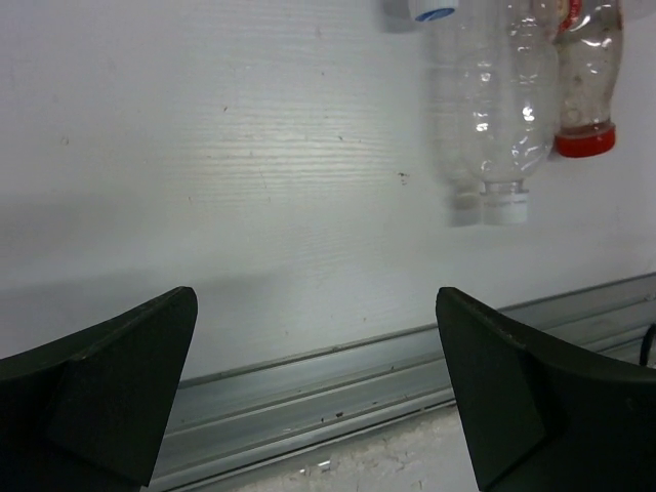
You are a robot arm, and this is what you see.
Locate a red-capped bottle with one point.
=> <585, 72>
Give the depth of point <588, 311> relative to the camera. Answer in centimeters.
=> 38
